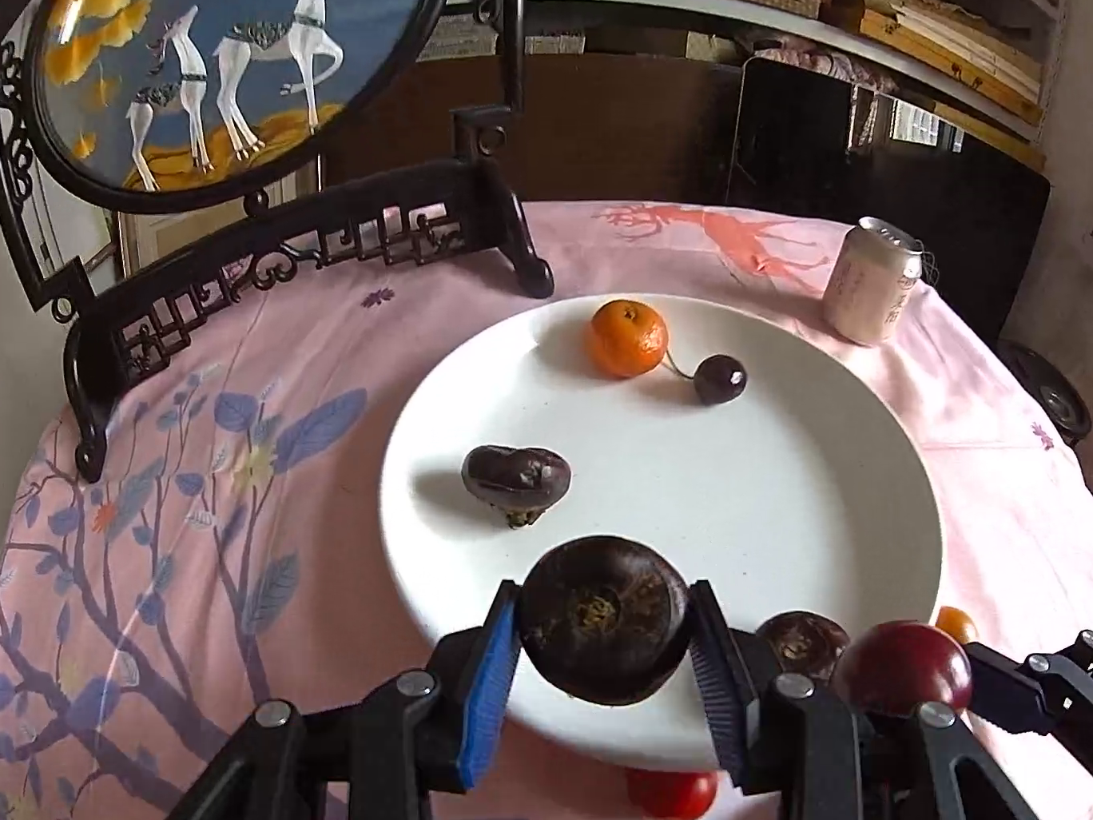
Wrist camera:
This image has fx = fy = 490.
Advising a photographer using on-camera flash on two matching objects: which risks being overexposed, the dark brown round fruit located at 602,618 or the cherry located at 721,380? The dark brown round fruit
If the tangerine located at 628,339 and the red tomato located at 673,795 swapped places, would the tangerine located at 628,339 end up farther from the camera than it is now? No
